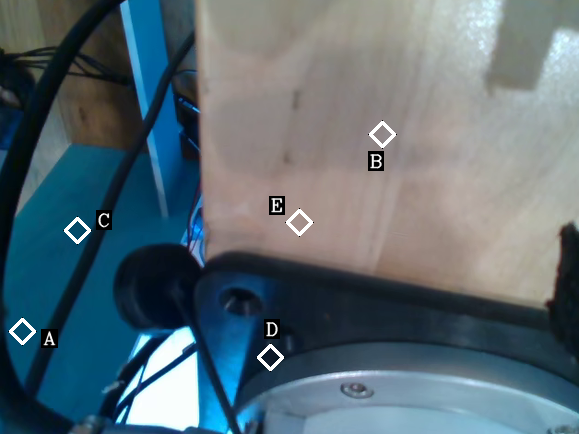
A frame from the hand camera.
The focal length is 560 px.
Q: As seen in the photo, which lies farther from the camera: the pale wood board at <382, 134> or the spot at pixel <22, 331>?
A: the spot at pixel <22, 331>
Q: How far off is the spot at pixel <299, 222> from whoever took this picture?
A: 12.8 cm
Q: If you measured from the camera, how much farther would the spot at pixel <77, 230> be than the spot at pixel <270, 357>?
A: 111.7 cm
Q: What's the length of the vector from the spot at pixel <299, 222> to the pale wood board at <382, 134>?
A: 3.1 cm
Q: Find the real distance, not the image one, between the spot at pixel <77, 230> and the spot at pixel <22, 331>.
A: 26.3 cm
